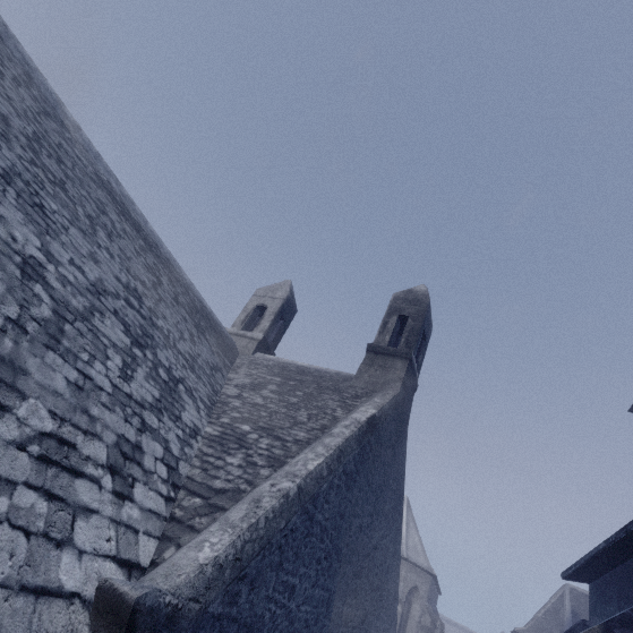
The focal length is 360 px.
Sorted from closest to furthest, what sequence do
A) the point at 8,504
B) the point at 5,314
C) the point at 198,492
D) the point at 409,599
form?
the point at 8,504
the point at 5,314
the point at 198,492
the point at 409,599

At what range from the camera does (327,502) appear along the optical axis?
5.55m

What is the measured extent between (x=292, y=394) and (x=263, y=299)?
6842mm

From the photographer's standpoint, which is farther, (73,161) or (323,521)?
(73,161)

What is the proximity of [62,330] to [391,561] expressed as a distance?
1074 cm

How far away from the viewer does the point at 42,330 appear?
3481mm

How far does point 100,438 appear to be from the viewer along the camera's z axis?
3567 millimetres

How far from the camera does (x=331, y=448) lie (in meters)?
5.71

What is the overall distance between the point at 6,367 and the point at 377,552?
9.48 meters

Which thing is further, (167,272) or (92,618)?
(167,272)

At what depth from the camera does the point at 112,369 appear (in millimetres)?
4378

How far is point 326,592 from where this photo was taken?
6.32 m

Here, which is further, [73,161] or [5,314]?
[73,161]

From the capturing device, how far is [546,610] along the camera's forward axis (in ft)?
91.7

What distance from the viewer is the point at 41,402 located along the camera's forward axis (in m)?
3.05

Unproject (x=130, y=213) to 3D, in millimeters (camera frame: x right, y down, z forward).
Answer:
(-4556, -2519, 8684)

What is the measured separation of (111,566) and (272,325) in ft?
36.8

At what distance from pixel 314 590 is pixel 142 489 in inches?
139

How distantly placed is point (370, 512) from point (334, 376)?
12.2ft

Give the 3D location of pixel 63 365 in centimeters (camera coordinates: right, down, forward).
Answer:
(-253, 49, 355)

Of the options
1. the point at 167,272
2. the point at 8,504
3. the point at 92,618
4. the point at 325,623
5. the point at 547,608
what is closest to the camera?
the point at 8,504

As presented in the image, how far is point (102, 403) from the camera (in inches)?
152

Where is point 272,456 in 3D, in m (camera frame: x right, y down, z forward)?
(-0.70, 2.20, 5.70)
